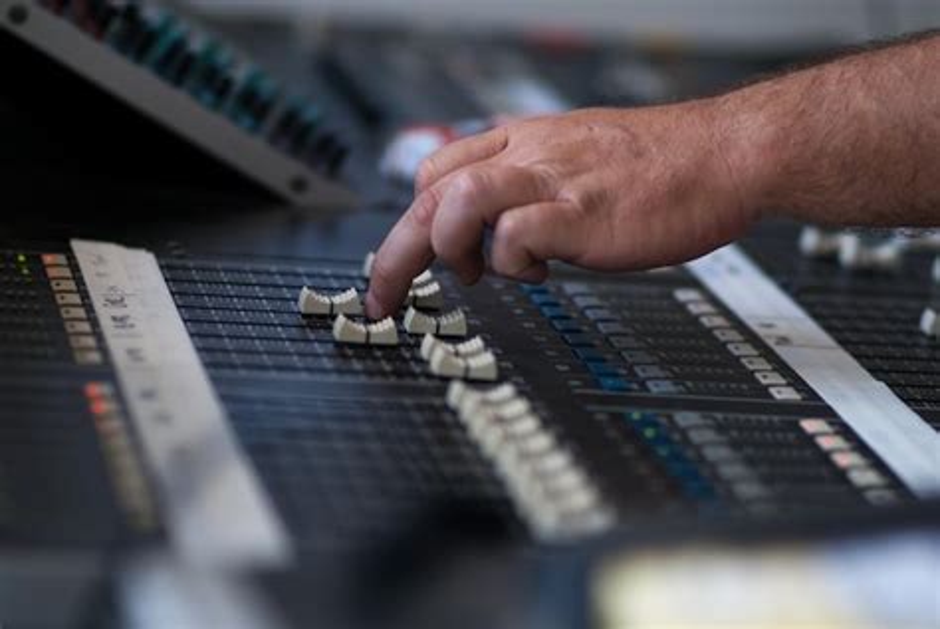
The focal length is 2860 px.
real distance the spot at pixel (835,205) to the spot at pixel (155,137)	31.3 cm
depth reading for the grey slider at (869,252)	129.7 cm
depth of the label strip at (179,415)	95.7 cm
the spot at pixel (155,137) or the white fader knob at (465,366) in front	the white fader knob at (465,366)
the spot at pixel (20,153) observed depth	126.3 cm
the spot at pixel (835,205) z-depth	110.4 cm
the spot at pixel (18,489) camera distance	88.9 cm
